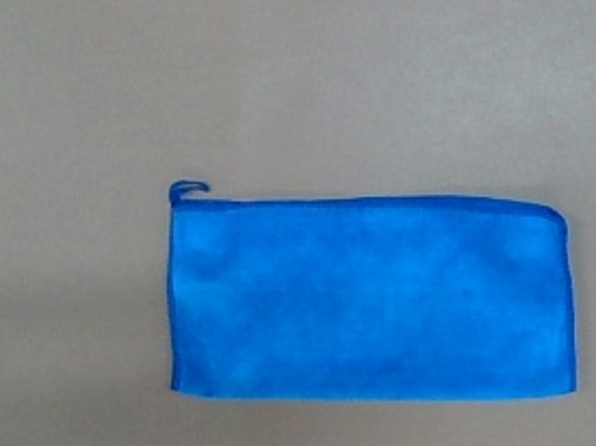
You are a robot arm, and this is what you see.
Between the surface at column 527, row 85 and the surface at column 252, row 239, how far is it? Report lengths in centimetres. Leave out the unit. 23.2
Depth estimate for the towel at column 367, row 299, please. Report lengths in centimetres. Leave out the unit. 62.2
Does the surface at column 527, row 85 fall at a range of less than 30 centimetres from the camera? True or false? False
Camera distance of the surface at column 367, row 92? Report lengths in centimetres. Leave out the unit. 61.6
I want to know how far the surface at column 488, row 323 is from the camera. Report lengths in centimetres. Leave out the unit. 61.2
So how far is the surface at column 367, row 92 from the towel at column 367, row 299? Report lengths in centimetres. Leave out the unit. 15.3
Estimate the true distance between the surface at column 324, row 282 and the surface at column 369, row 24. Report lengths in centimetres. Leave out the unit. 19.2
